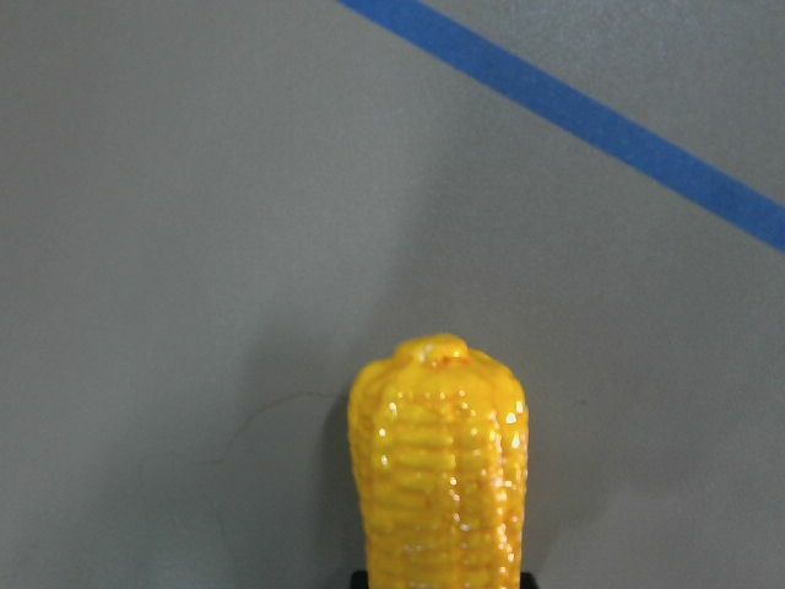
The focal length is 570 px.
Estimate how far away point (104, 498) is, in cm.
16.5
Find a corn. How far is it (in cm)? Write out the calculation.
Position in the image: (437, 411)
Endpoints: (352, 461), (526, 461)
Size in the image = 526 - 352 = 174 px
Actual size ≈ 4.0 cm
Depth = focal length * actual size / size in the image = 570 * 4.0 / 174 = 13.1 cm
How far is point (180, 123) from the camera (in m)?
0.153
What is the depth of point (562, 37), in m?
0.147
